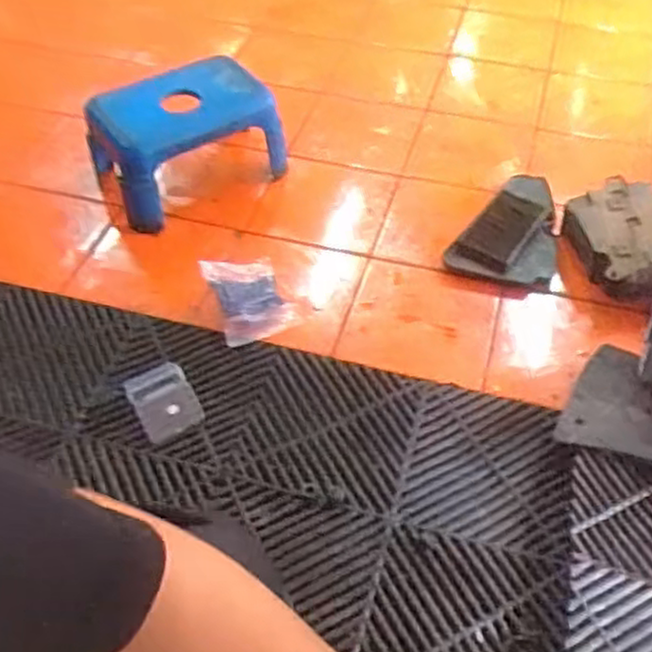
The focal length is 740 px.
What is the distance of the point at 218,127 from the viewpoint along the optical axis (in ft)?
3.589

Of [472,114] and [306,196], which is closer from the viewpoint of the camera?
[306,196]

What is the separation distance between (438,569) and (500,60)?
3.410ft

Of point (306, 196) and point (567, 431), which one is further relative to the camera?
point (306, 196)

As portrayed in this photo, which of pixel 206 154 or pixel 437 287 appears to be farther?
pixel 206 154

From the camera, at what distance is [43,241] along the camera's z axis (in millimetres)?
1149

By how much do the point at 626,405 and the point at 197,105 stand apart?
0.759 m

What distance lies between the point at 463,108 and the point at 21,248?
83.3 cm

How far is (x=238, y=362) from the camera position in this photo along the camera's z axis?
0.972m

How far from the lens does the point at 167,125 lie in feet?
3.638

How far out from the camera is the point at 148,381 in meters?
0.933

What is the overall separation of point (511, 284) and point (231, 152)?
0.533m

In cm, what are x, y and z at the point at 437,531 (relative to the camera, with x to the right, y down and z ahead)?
(12.3, 22.8, 81.7)

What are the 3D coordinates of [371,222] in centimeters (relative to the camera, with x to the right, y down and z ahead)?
(7.1, -16.1, 114.9)

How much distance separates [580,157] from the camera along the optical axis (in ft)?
4.156

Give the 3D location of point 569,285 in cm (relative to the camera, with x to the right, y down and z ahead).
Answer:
(35.0, -5.8, 105.5)

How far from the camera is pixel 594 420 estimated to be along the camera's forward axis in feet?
2.872

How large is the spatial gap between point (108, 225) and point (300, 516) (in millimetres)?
589

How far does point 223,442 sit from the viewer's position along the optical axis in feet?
2.932

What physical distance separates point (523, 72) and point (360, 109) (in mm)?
352

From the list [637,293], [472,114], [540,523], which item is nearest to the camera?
[540,523]

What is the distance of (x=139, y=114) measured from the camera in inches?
43.96

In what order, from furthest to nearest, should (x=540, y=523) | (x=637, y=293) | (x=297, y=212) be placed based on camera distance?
(x=297, y=212) → (x=637, y=293) → (x=540, y=523)
